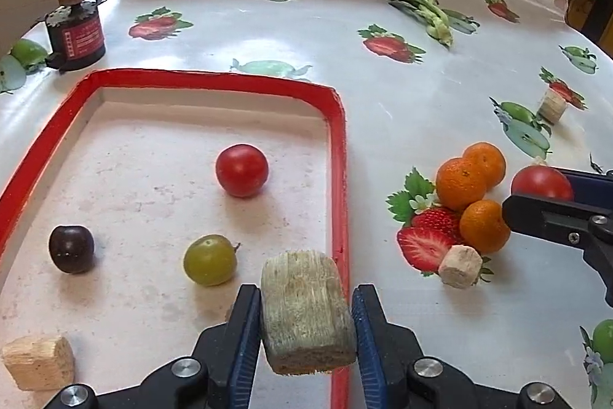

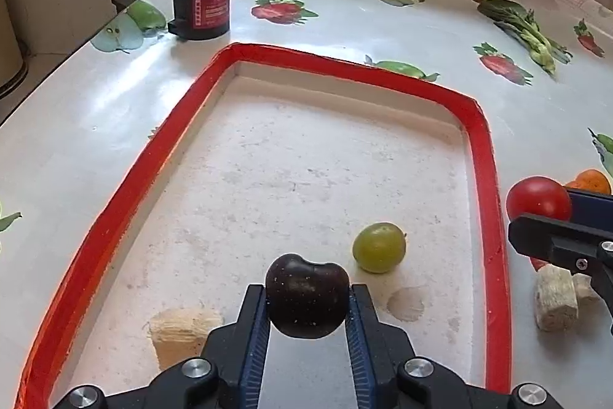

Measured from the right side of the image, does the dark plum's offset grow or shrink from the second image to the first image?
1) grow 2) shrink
1
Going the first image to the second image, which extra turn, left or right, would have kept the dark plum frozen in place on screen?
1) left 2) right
2
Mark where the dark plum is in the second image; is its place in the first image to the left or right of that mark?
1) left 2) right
1
